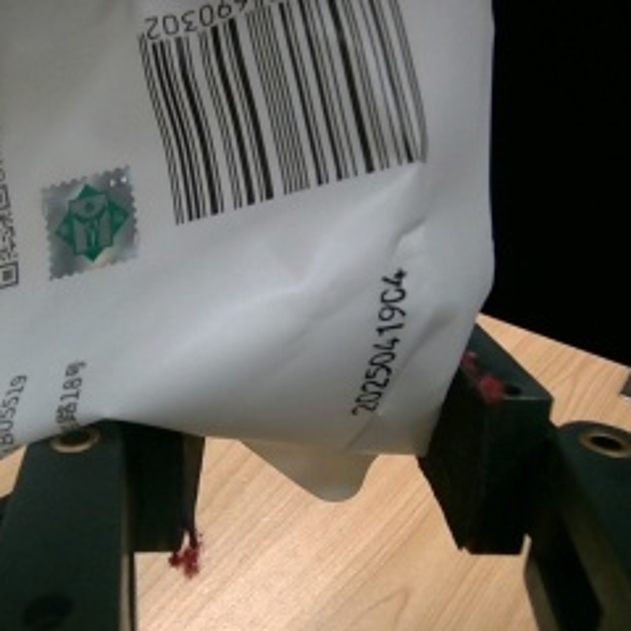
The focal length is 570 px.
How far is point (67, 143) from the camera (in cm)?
6.8
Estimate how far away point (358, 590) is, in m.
0.211
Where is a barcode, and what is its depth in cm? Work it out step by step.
Pixel: (285, 93)
Opposite edges: (161, 130), (411, 65)
Apparent span = sqrt((411 - 161)**2 + (130 - 65)**2) = 258 px
True span ~ 2.8 cm
Depth = focal length * true span / apparent span = 570 * 2.8 / 258 = 6.2 cm
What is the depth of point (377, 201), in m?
0.060
